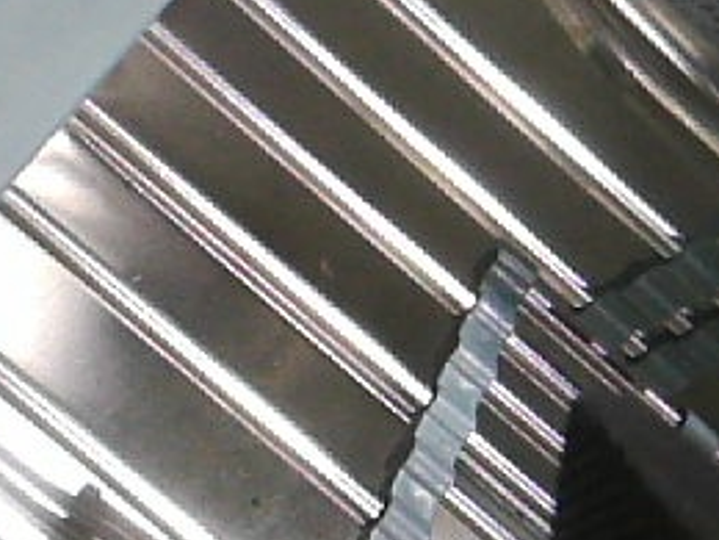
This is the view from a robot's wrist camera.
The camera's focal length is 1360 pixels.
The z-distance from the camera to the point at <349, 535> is 12 in.
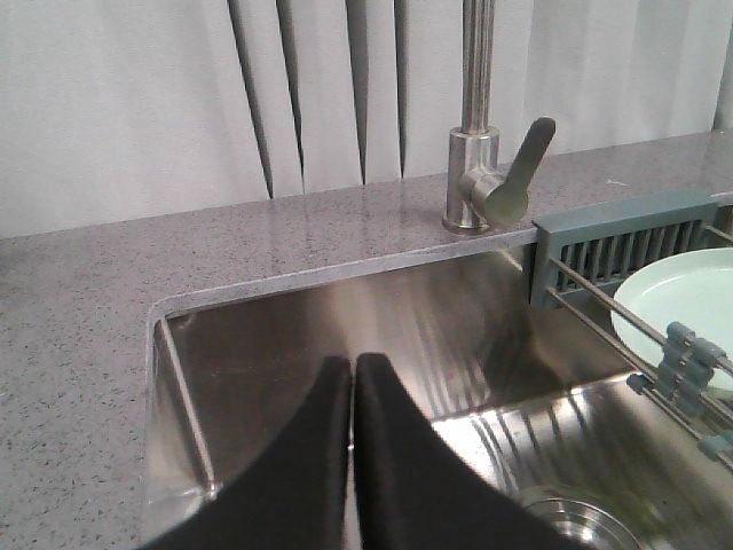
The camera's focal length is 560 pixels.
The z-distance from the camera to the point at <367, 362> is 4 in.
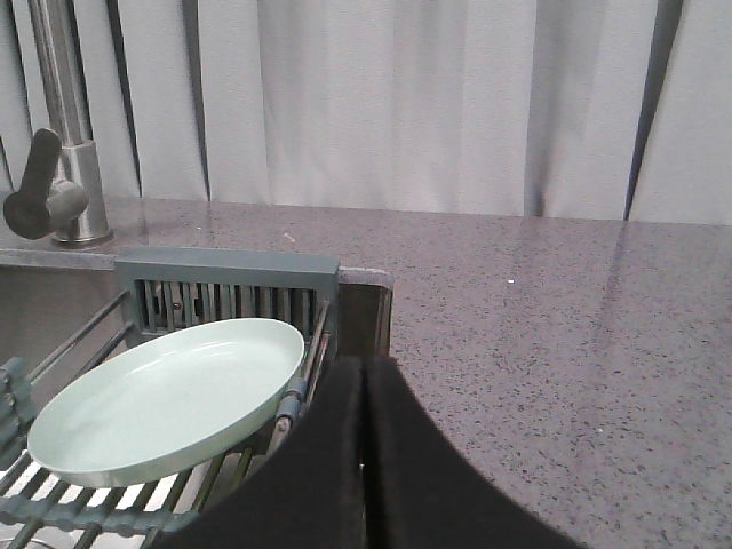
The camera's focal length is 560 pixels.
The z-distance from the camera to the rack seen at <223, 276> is 19 in.
